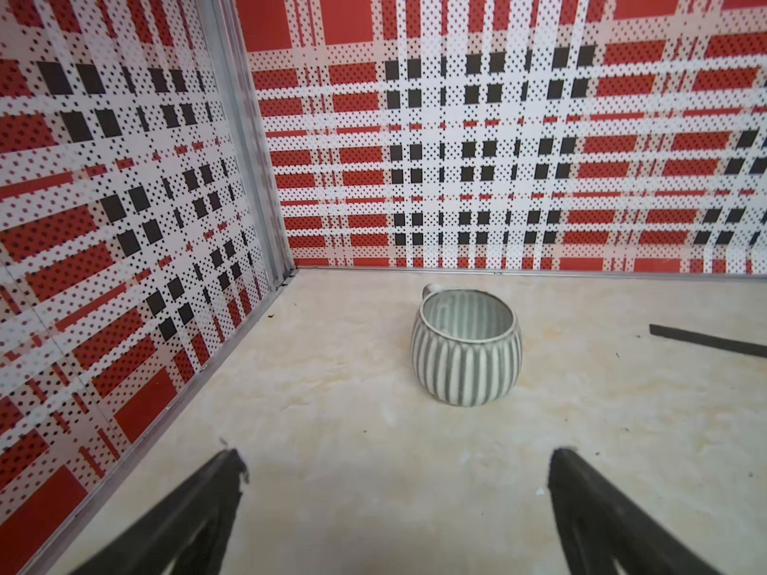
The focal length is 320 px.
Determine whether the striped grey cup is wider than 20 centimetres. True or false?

false

